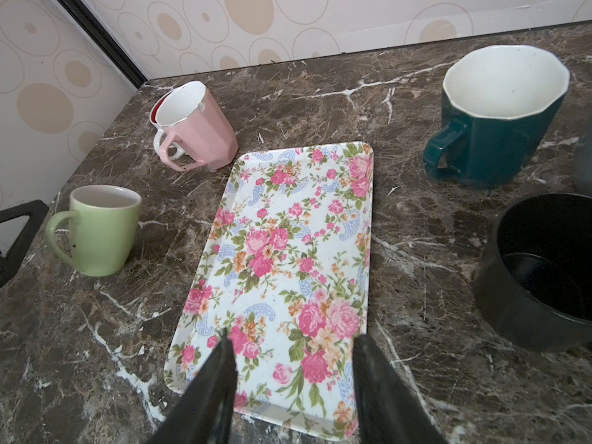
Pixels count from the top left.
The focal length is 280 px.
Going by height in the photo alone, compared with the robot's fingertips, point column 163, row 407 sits lower.
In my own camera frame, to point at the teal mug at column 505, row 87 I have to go up.
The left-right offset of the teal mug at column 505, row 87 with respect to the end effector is 0.187 meters right.
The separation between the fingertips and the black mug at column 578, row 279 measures 0.257 meters.
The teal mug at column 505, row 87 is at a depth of 0.250 meters.
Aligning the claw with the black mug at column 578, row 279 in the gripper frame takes 0.223 meters right and 0.069 meters down.
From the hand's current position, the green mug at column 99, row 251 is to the left.
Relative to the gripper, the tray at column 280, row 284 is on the left.
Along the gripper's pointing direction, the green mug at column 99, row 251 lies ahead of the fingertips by 0.236 meters.
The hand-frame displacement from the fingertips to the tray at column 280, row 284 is 0.018 meters left, 0.144 meters down and 0.180 meters forward.
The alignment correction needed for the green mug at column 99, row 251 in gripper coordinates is 0.262 meters left and 0.145 meters down.
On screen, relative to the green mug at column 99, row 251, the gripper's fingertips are lower.
